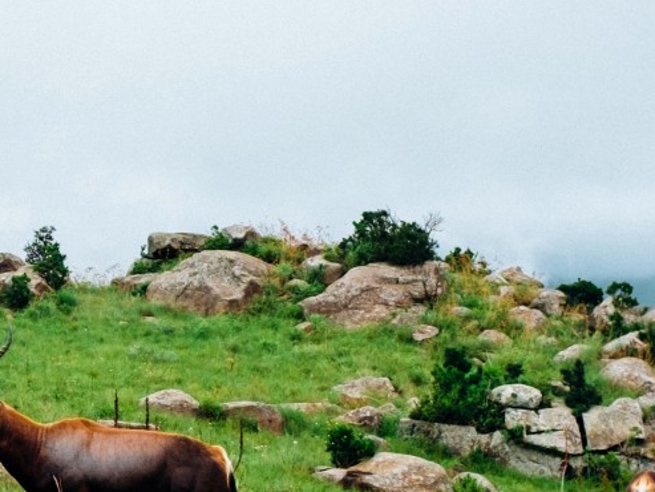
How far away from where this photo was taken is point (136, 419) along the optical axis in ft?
56.5

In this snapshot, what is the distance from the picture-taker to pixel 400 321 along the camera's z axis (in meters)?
27.8

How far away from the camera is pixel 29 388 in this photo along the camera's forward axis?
18997mm

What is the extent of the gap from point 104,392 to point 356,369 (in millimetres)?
6635

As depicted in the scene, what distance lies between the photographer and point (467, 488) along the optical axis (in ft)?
48.9

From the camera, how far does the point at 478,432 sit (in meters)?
18.7

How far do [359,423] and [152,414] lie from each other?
398 cm

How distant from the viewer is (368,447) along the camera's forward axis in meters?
16.5

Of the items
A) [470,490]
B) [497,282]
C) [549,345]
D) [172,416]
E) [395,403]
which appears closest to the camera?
[470,490]

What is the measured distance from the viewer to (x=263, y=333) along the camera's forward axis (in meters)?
27.0

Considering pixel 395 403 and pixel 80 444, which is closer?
pixel 80 444

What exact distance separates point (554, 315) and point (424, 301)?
414 centimetres

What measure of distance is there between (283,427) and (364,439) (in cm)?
233

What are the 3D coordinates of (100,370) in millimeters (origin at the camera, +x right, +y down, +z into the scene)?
(-4737, 2591, 21274)

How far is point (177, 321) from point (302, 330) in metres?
3.45

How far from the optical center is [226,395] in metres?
20.4

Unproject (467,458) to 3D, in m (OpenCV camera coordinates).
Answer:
(2.53, 3.82, 18.26)

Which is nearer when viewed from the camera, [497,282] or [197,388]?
[197,388]

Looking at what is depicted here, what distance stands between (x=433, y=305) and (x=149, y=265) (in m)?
10.8

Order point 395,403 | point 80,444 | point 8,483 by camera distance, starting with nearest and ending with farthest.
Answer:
1. point 80,444
2. point 8,483
3. point 395,403

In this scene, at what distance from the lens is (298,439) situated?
708 inches

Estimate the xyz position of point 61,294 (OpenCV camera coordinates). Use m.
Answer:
(-7.50, 1.37, 28.65)
